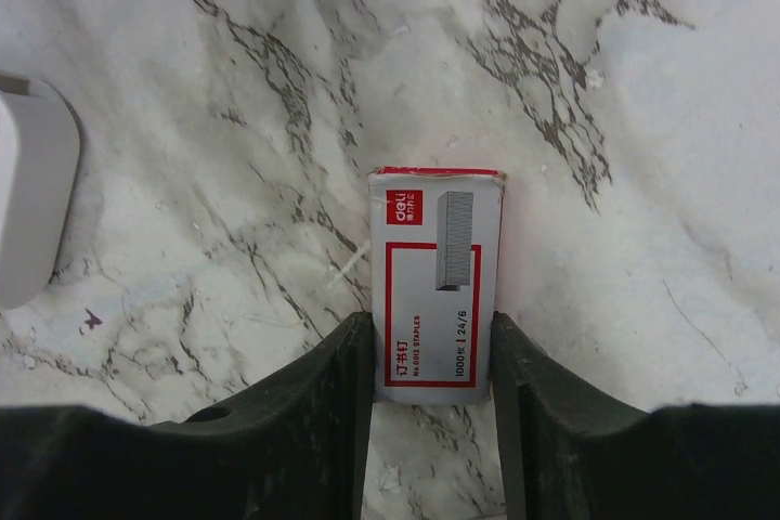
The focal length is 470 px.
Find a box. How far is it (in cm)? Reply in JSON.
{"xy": [434, 205], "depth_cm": 13.0}
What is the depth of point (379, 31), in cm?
13.7
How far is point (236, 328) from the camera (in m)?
0.15
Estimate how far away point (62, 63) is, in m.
0.14
